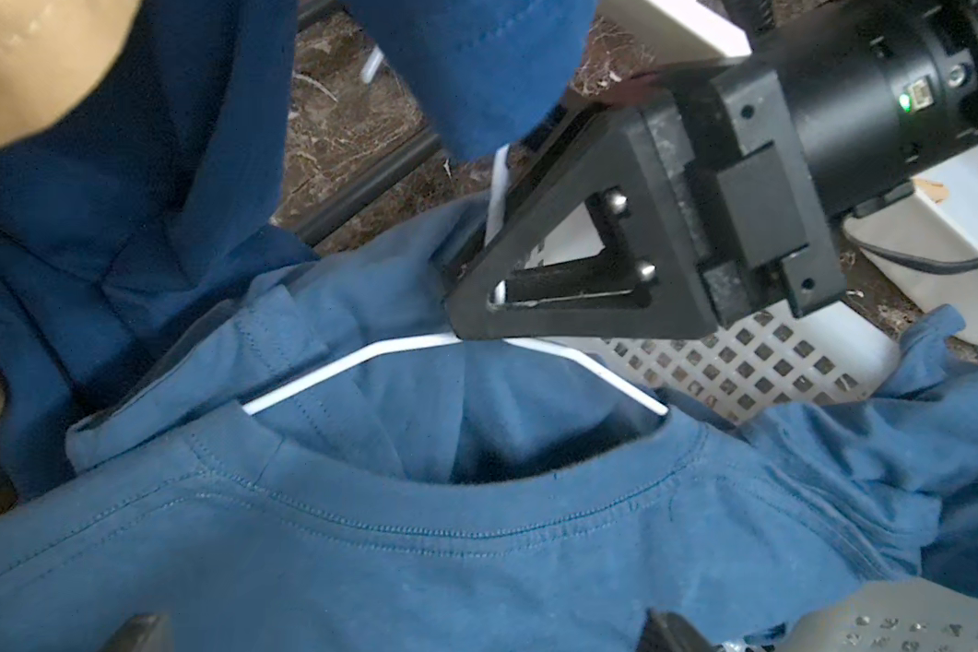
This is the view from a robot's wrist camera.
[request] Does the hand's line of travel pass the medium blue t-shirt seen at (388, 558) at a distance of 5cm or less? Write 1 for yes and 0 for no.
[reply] 0
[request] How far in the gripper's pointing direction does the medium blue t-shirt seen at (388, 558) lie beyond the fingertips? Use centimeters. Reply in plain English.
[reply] Along where the gripper points, the separation between its tips and the medium blue t-shirt seen at (388, 558) is 9.3cm.
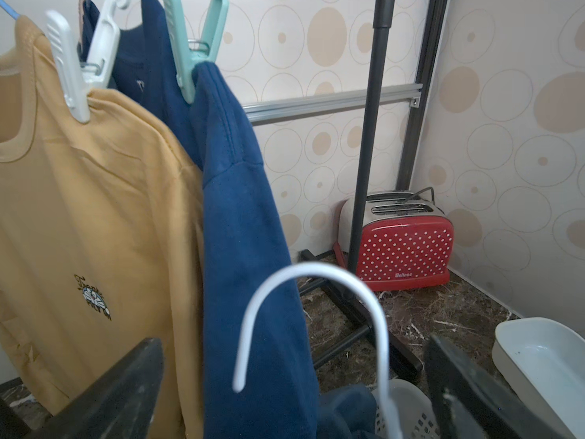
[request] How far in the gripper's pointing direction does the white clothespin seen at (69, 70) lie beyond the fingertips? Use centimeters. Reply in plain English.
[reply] Along where the gripper points, the separation between its tips and the white clothespin seen at (69, 70) is 10.1cm.
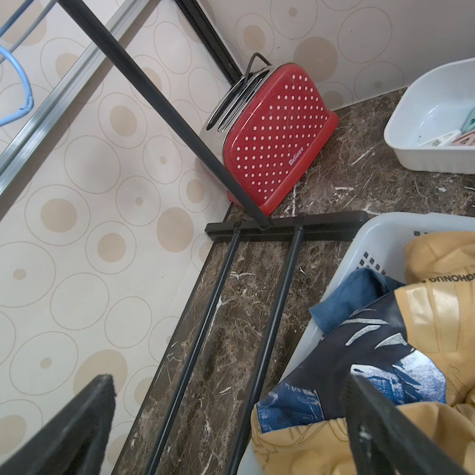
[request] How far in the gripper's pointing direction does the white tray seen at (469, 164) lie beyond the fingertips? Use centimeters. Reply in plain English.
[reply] Along where the gripper points, the separation between its tips and the white tray seen at (469, 164) is 29.9cm.
